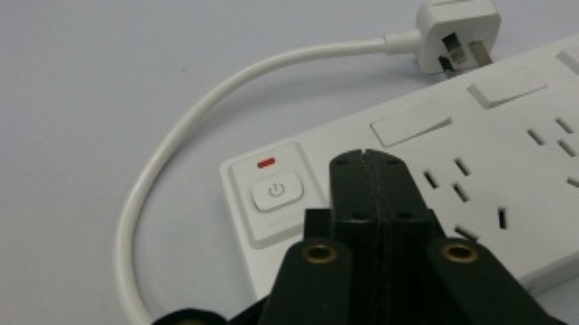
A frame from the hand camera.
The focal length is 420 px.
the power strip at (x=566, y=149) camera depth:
6.0 in
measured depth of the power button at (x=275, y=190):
5.9 in
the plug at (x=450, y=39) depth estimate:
7.6 in
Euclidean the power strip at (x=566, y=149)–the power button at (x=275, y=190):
4.2 in
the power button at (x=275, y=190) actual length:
0.7 in
